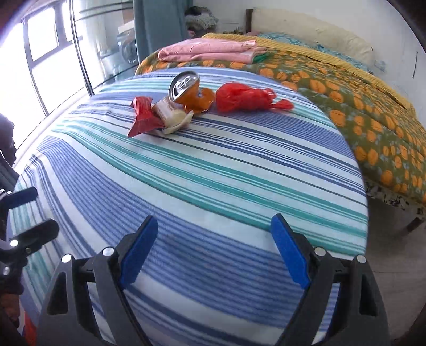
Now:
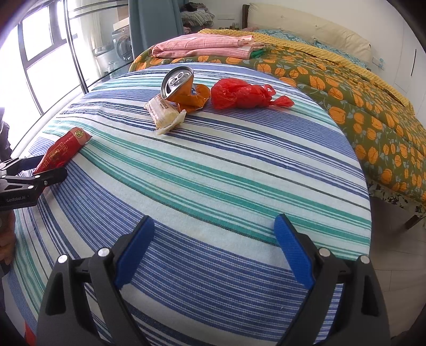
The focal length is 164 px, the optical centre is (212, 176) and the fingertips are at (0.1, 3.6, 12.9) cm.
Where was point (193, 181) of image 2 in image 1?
[198, 175]
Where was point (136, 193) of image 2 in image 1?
[145, 186]
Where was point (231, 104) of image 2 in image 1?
[234, 106]
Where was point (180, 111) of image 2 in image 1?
[188, 113]
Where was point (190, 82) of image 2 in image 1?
[196, 86]
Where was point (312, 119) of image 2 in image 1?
[312, 121]
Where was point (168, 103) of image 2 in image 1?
[175, 105]
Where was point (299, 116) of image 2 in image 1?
[299, 119]
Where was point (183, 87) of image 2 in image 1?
[189, 90]
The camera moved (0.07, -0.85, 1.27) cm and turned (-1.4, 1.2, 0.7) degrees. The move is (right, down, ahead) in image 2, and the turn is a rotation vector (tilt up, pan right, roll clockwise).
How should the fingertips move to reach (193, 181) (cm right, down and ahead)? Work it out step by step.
Match in image 1: (198, 175)
Lens distortion: small
Corrected for the turn = (198, 175) rotated by (1.4, -1.2, -0.7) degrees = (194, 171)
Parallax in y = 171 - 181 = -10 px
Pixels from centre = 171 - 176 = -5 px
Depth = (focal length × move down - pixels from centre × move ahead) / parallax = (164 × (-0.85) - (-5) × 1.27) / (-10) = (-139.4 - (-6.35)) / (-10) = -133.05 / (-10) = 13.3 cm
Right of the camera = (x - centre x) × depth / focal length = (193 - 212) × 13.3 / 164 = -1.5 cm
Down from the camera = (y - centre y) × depth / focal length = (181 - 176) × 13.3 / 164 = 0.4 cm
Offset = (right, down, depth) - fingertips = (-1.5, 0.4, 13.3) - (0.1, 3.6, 12.9) = (-1.6, -3.2, 0.4) cm
Between the fingers? no
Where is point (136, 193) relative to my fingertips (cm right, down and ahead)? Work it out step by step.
Match in image 1: (145, 186)
Lens distortion: too large to triangulate
Estimated depth ≈ 13.3 cm
Right of the camera ≈ -6.8 cm
Down from the camera ≈ 1.5 cm
Offset = (right, down, depth) - fingertips = (-6.8, 1.5, 13.3) - (0.1, 3.6, 12.9) = (-6.9, -2.1, 0.4) cm
Between the fingers? no
